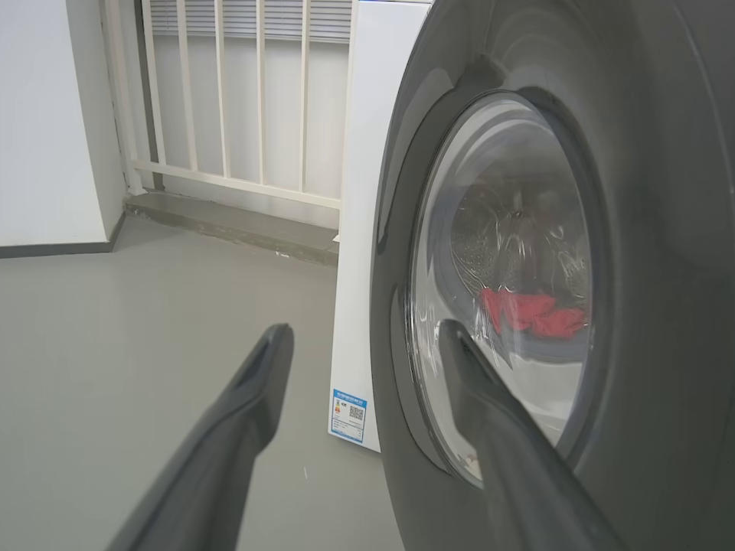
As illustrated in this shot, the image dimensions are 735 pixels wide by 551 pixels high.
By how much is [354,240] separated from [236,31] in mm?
1316

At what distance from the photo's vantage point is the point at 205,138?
1651 millimetres

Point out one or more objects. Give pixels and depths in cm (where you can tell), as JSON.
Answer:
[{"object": "clothes", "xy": [536, 313]}, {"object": "blue label", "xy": [347, 414], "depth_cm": 68.8}, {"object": "white railing", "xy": [225, 99], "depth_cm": 154.5}]

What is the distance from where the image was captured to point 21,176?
136.6 cm

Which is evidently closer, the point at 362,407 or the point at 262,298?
the point at 362,407

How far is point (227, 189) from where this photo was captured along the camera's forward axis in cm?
179.4

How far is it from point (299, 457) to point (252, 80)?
1381 millimetres

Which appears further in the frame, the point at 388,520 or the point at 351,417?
the point at 351,417

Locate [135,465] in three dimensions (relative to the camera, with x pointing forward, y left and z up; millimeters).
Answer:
(651, 415, -341)

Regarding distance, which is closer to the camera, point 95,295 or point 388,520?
point 388,520

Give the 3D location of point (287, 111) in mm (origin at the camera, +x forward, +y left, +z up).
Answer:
(1479, 306, 632)

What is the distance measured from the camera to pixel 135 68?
161.5cm

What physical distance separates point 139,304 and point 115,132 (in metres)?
0.98

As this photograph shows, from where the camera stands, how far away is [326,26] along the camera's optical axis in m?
1.32

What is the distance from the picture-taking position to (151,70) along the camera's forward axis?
1.59 meters

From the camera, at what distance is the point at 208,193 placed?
6.016 feet

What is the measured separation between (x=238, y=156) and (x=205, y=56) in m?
0.39

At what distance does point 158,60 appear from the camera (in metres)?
1.58
